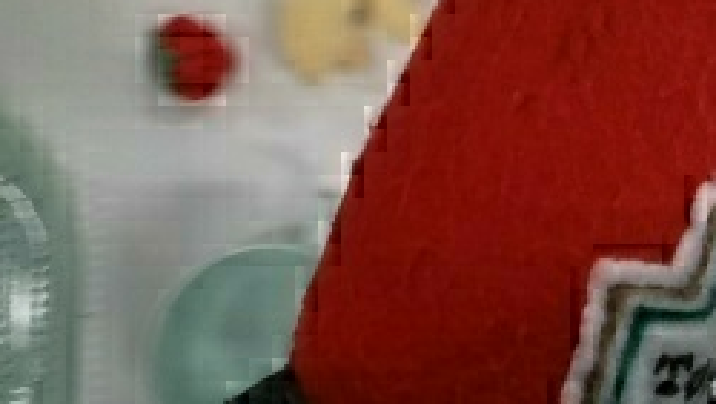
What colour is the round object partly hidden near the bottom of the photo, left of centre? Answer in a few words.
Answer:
Pale bluish green
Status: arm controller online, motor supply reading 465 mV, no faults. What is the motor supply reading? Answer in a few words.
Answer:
465 mV
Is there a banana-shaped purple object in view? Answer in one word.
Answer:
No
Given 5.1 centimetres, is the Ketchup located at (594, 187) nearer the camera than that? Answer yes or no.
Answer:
No
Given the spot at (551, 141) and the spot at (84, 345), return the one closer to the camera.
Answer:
spot at (551, 141)
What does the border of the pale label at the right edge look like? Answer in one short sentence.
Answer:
It has a stepped white edge with brown and green lines inside it.
